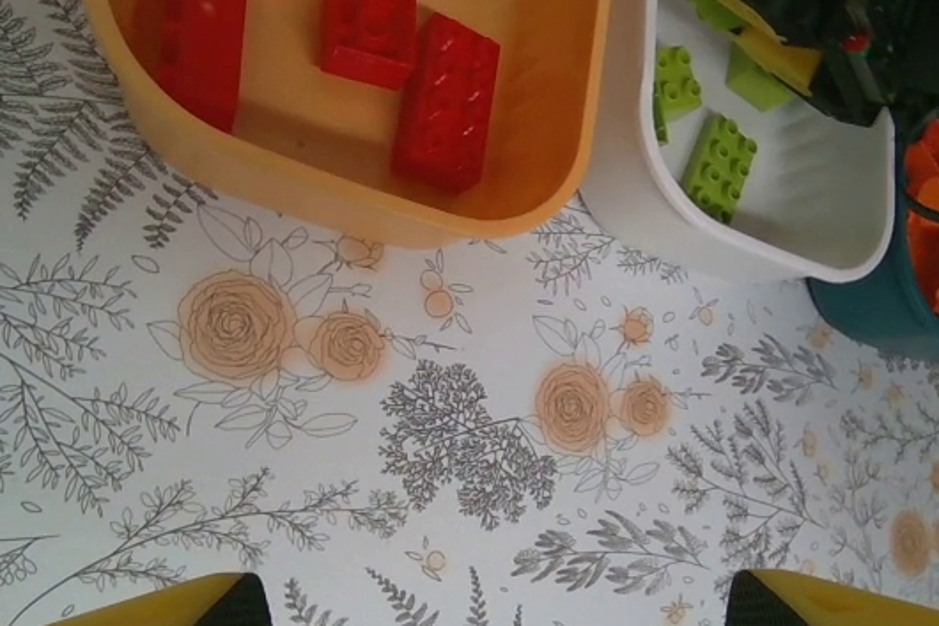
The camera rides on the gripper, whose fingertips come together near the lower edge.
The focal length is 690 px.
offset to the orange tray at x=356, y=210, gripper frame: left 42 mm, then up 17 mm, then forward 144 mm
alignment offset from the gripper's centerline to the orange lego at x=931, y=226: right 267 mm, then down 41 mm
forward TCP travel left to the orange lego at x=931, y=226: 337 mm
